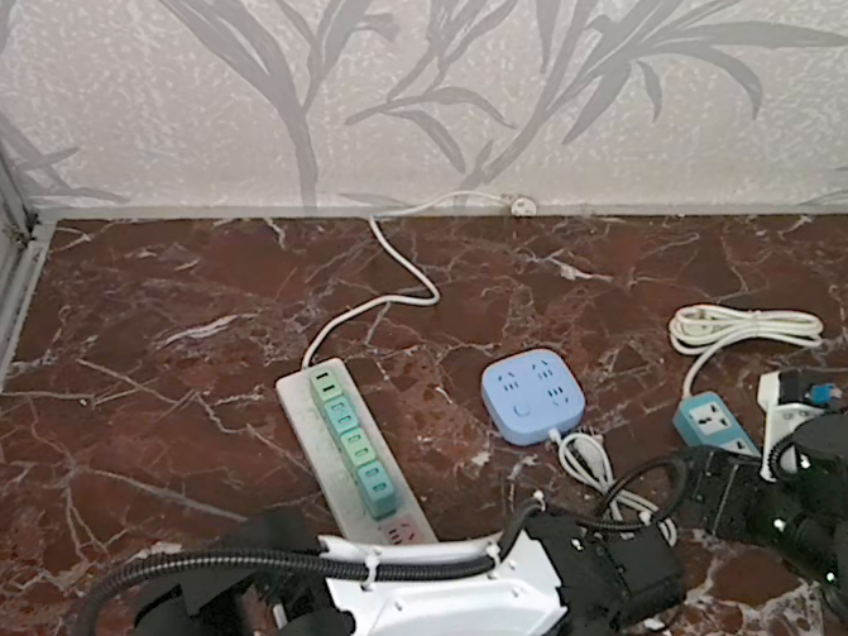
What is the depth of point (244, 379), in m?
1.09
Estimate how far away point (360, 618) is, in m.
0.49
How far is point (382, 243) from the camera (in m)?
1.17
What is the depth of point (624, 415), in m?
1.05
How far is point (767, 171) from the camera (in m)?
1.26
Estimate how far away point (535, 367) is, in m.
1.06
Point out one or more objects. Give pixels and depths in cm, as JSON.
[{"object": "coiled white teal-strip cable", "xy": [699, 329], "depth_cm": 109.9}, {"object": "white power strip cable", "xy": [387, 304], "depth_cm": 114.6}]
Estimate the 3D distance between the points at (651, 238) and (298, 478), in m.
0.56
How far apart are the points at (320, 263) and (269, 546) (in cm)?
72.1
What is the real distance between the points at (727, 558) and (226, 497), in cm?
52.1
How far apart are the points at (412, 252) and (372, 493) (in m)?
0.40
